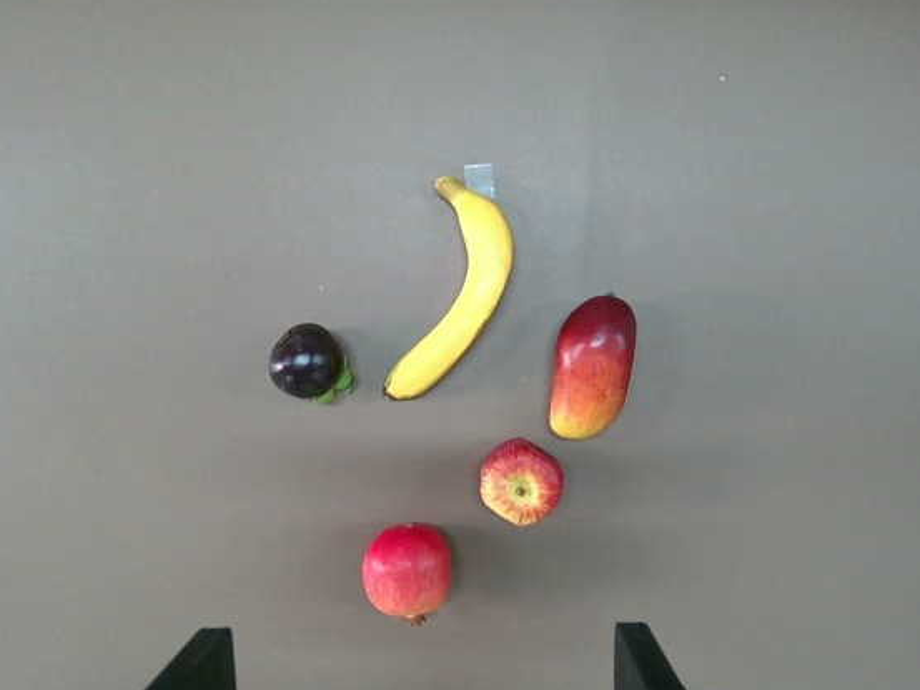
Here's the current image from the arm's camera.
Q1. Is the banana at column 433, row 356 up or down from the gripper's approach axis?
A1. Up.

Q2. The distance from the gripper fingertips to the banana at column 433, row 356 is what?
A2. 37.6 cm.

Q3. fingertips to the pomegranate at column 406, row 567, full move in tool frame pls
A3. Left 4.1 cm, down 10.7 cm, forward 34.8 cm.

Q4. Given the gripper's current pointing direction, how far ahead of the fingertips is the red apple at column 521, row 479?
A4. 35.1 cm.

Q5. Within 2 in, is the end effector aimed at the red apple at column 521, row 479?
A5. Nope.

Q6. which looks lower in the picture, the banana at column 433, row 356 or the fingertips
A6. The fingertips.

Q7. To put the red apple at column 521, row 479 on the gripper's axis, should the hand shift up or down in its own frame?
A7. Down.

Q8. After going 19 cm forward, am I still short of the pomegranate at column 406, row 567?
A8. Yep.

